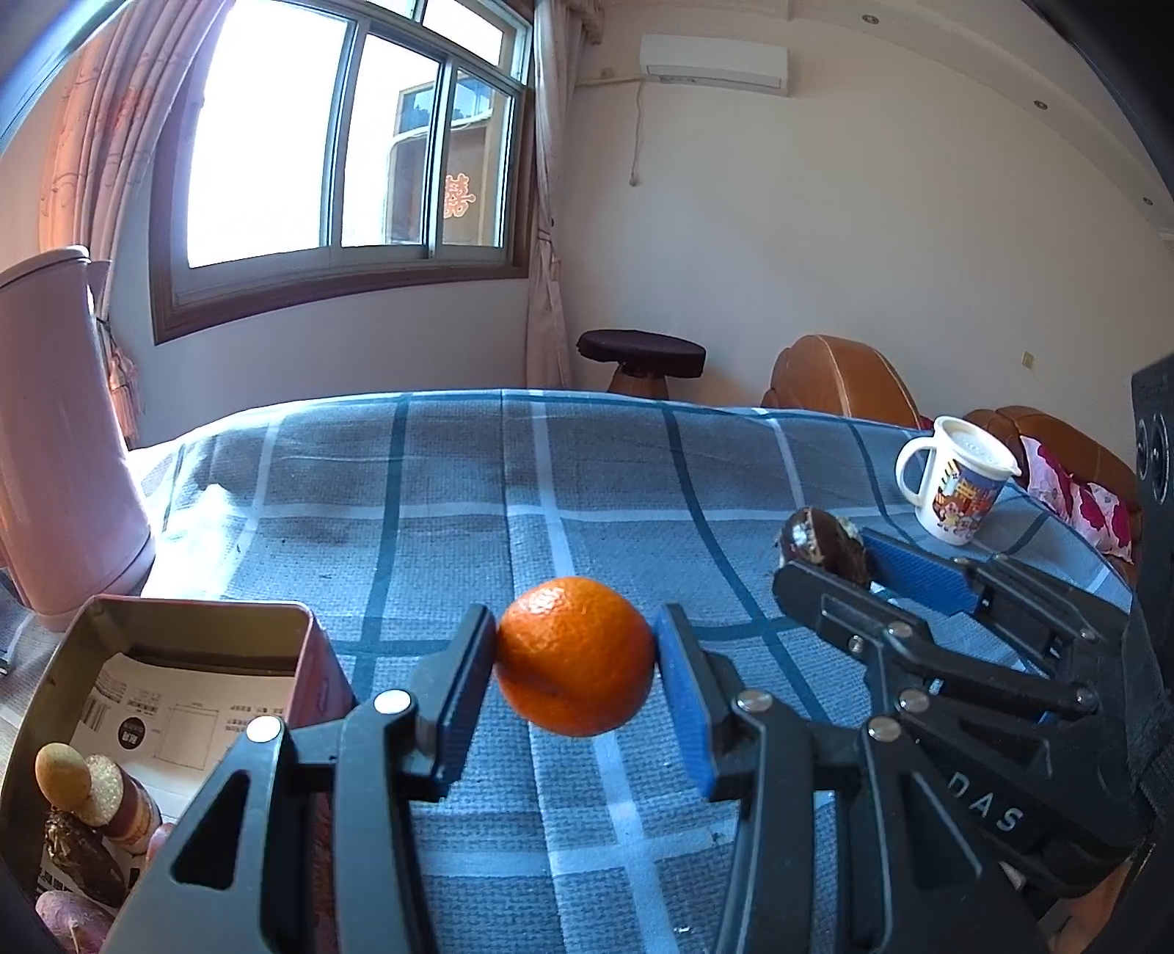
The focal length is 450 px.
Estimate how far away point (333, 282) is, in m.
1.042
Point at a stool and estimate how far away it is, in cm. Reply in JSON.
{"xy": [646, 356], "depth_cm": 187.1}
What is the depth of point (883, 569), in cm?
13.6
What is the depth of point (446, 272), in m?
1.521
